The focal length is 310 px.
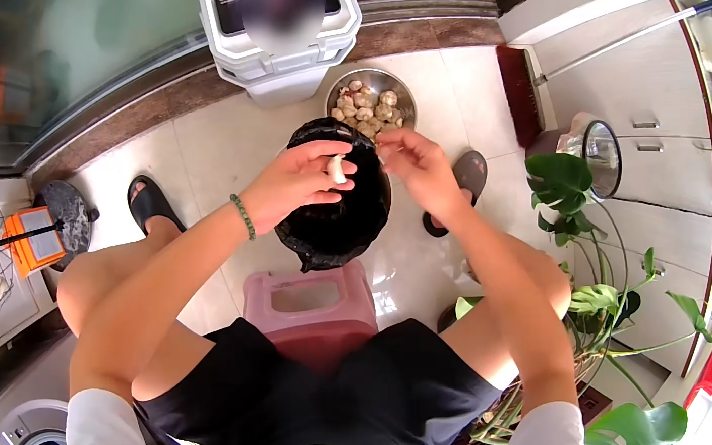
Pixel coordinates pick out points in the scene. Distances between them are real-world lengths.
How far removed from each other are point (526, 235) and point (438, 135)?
48.4 cm

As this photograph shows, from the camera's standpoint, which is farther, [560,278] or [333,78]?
[333,78]

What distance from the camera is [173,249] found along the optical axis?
26.3cm

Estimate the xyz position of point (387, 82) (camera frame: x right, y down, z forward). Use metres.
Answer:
(0.095, -0.392, 0.805)

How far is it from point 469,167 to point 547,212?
1.361 ft

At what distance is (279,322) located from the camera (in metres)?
0.576

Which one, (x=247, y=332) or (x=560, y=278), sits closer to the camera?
(x=560, y=278)

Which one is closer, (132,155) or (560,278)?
(560,278)

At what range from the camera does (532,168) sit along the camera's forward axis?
706 mm

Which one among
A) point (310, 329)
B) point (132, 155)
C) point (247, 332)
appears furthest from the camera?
point (132, 155)

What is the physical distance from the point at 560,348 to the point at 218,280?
2.558 feet

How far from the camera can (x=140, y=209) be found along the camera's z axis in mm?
668

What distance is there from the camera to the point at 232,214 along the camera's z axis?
30.1cm

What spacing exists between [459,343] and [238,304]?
23.99 inches

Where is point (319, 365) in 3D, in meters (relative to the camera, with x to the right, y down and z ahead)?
(-0.058, 0.235, 0.470)

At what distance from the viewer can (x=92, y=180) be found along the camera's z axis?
0.667 meters

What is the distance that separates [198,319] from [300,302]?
368 millimetres

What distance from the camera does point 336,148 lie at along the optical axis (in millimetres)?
373

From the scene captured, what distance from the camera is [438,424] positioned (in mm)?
391

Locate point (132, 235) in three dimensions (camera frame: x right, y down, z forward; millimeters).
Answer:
(-594, 25, 672)

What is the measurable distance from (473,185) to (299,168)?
2.028ft

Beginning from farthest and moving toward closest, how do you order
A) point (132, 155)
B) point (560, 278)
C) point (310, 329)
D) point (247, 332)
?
point (132, 155), point (310, 329), point (247, 332), point (560, 278)

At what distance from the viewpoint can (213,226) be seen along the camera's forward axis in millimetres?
288
